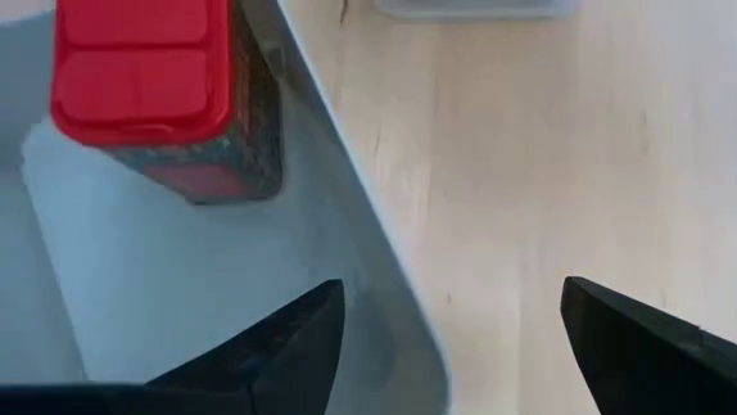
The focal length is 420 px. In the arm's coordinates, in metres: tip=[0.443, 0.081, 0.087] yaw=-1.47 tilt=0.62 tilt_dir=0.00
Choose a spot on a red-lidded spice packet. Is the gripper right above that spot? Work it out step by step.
Red-lidded spice packet: at (140, 77)
Where the gripper would land: (420, 321)
Gap right in the image: about -0.087 m
Gap up in the image: about 0.062 m
Image right, in the arm's axes = (cos(yaw), sin(yaw)) = (cos(-1.47), sin(-1.47)) = (0.101, -0.995)
Image up, in the arm's axes = (-sin(yaw), cos(yaw)) = (0.995, 0.101)
Move = gap right * image right + gap up * image up = -0.087 * (0.101, -0.995) + 0.062 * (0.995, 0.101) = (0.053, 0.093) m
Target = tip + move = (0.443, 0.081) + (0.053, 0.093) = (0.496, 0.174) m
Distance to move = sqrt(0.053^2 + 0.093^2) = 0.107 m
Lined up (within 0.02 m)? 0.107 >= 0.02, so no
